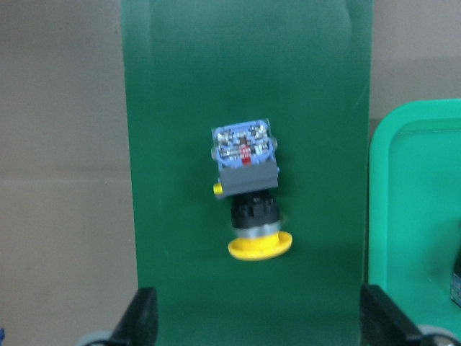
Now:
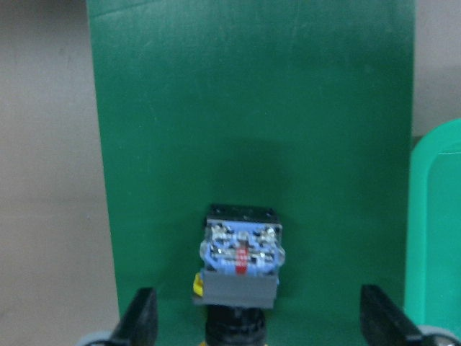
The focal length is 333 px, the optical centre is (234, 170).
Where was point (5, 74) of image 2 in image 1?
[38, 60]
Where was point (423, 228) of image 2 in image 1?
[386, 193]
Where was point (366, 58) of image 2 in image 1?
[332, 47]
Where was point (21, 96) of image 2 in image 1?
[51, 78]
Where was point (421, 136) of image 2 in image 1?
[387, 118]
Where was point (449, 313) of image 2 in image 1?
[412, 271]
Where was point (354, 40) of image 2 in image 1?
[322, 33]
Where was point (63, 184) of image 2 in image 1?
[85, 154]
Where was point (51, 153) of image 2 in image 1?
[75, 127]
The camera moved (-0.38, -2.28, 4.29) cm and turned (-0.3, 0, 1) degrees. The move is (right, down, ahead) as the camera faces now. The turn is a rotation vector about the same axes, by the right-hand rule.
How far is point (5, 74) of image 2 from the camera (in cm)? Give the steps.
Same point in image 1: (38, 60)
Lens distortion: small
Without the rotation = (38, 60) rotated by (0.3, 0, -1) degrees = (36, 62)
Parallax in x = 36 - 5 = 31 px
Pixels from centre = 36 - 234 = -198 px
Depth = (focal length * move right - pixels from centre * move ahead) / parallax = (333 * (-0.38) - (-198) * 4.29) / 31 = (-126.54 - (-849.42)) / 31 = 722.88 / 31 = 23.3 cm
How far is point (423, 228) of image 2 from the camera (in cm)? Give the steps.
Same point in image 1: (386, 193)
Lens distortion: small
Without the rotation = (386, 193) rotated by (0.3, 0, -1) degrees = (386, 189)
Parallax in y = 189 - 228 = -39 px
Pixels from centre = 189 - 170 = 19 px
Depth = (focal length * move down - pixels from centre * move ahead) / parallax = (333 * (-2.28) - 19 * 4.29) / (-39) = (-759.24 - 81.51) / (-39) = -840.75 / (-39) = 21.6 cm
